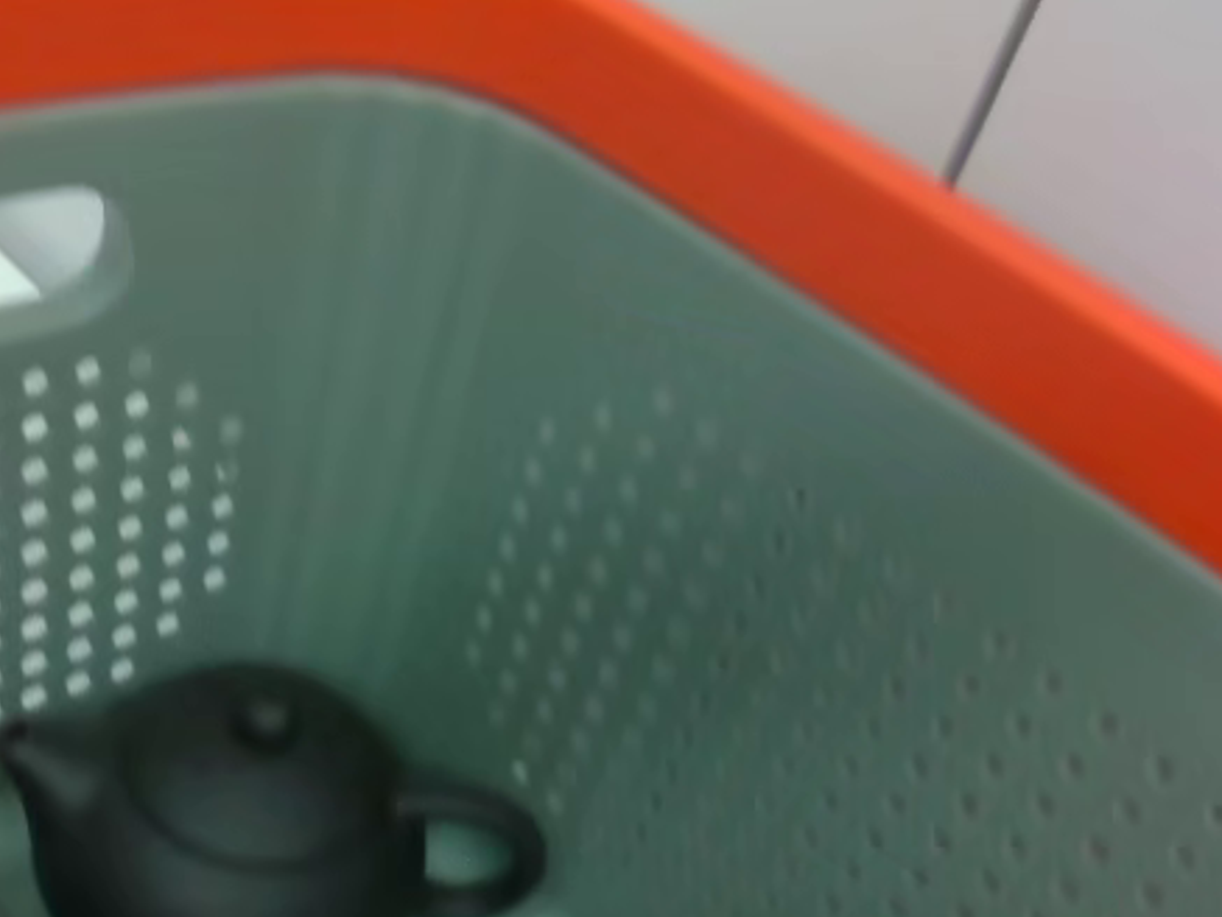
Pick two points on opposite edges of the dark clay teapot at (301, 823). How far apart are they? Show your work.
Physical size ≈ 8.8 cm
Endpoints: (44, 897), (452, 780)
Apparent size = √((452 - 44)² + (897 - 780)²) = 424 px
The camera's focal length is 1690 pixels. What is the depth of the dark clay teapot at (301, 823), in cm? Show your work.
Distance = focal length · physical size / apparent size = 1690 · 8.8 / 424 = 35.1 cm
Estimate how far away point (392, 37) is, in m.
0.29
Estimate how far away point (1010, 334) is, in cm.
24.9
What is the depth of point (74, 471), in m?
0.32
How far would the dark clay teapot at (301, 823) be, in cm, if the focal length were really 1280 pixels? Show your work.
Distance = focal length · physical size / apparent size = 1280 · 8.8 / 424 = 26.6 cm
